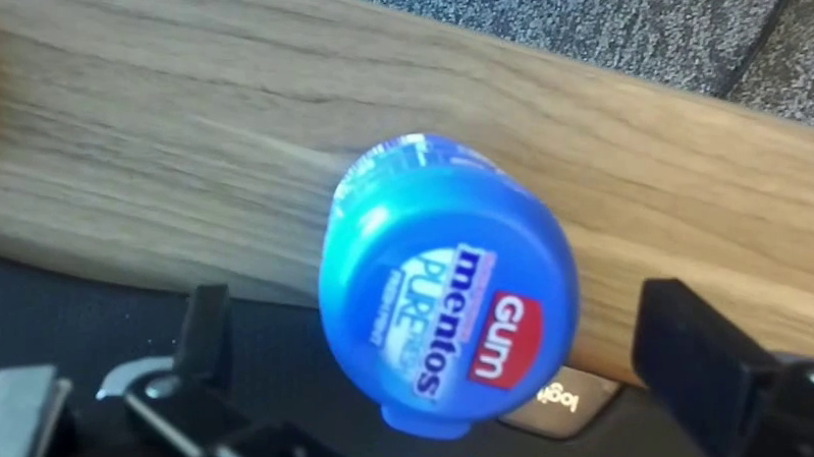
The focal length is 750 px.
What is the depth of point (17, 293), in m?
0.248
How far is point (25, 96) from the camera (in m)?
0.250
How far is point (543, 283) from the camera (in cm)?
14.9
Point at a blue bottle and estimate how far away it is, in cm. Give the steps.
Position in the image: (449, 276)
Edges: (341, 366), (538, 199)
Size in pixels = √((538 − 341)² + (366 − 199)²) = 258 px
Actual size ≈ 5.3 cm
Depth = focal length × actual size / size in pixels = 750 × 5.3 / 258 = 15.4 cm
